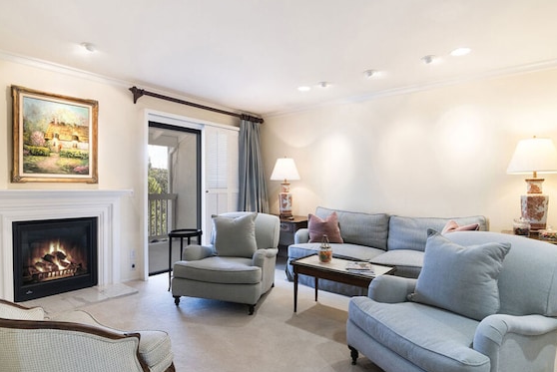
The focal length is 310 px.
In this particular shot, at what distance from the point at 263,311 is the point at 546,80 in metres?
3.74

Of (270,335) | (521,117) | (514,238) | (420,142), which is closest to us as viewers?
(514,238)

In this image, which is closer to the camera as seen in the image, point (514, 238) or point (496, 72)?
point (514, 238)

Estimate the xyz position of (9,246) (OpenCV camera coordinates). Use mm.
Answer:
(-2624, 595, 3105)

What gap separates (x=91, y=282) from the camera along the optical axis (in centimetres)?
369

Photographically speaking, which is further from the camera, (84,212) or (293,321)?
(84,212)

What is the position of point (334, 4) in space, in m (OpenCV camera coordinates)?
(0.40, -1.27, 2.21)

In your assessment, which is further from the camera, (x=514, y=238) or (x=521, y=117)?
(x=521, y=117)

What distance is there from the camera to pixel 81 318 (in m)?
1.80

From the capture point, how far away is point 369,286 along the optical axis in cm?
222

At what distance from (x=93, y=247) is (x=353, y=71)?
3629 millimetres

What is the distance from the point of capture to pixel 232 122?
5295 millimetres

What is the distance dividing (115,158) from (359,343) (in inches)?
134

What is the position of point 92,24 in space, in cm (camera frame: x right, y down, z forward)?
(-146, -127, 251)

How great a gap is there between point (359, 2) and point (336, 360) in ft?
8.21

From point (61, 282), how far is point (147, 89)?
2.50 m

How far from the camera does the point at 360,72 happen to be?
3.55 metres

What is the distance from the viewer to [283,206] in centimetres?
487

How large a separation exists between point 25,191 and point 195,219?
2292 mm

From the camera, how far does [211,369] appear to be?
2.09 metres

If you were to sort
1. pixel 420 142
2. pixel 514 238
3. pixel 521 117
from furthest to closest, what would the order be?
pixel 420 142, pixel 521 117, pixel 514 238

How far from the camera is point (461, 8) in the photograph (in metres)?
2.23

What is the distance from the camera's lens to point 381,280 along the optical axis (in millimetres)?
2175
